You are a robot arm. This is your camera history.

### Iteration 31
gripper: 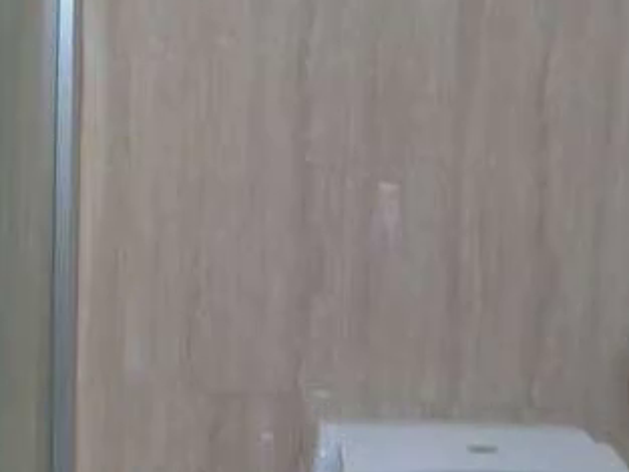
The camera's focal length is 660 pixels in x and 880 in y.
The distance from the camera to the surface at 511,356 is 43 inches.
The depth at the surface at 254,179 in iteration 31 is 40 inches.
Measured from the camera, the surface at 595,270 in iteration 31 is 44 inches away.

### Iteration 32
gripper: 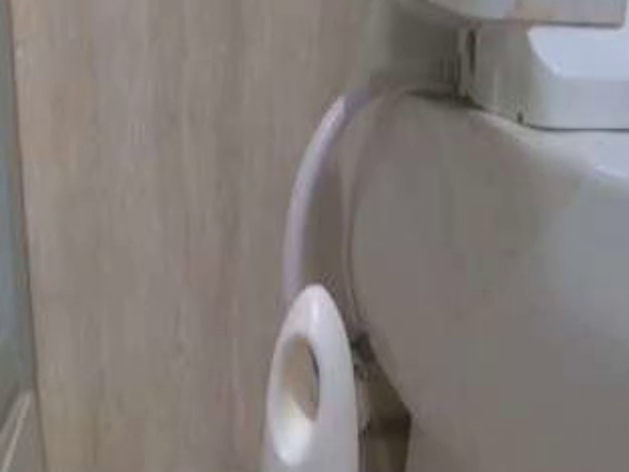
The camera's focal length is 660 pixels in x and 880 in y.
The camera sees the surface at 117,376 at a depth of 27 inches.
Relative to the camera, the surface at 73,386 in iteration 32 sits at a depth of 26 inches.

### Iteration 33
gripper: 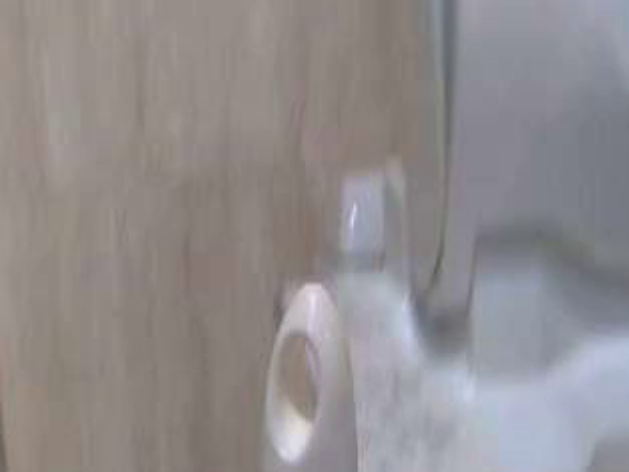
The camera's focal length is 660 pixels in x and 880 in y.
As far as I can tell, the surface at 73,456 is 25 inches from the camera.

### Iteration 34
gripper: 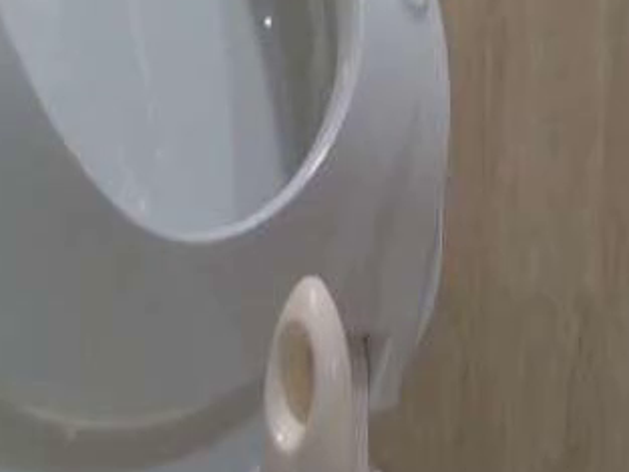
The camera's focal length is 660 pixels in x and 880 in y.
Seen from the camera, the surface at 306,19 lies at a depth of 16 inches.
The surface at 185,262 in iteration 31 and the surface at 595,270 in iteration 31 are 27 inches apart.
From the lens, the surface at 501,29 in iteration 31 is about 44 inches away.
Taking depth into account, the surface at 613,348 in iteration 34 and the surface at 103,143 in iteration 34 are 21 inches apart.
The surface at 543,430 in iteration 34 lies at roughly 28 inches from the camera.
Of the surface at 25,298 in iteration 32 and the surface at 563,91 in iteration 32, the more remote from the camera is the surface at 25,298 in iteration 32.
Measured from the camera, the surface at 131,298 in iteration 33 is 26 inches away.
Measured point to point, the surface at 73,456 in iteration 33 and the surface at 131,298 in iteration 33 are 5 inches apart.
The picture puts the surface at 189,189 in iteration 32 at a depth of 27 inches.
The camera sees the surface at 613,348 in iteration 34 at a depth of 26 inches.
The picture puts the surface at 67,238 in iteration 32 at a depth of 25 inches.
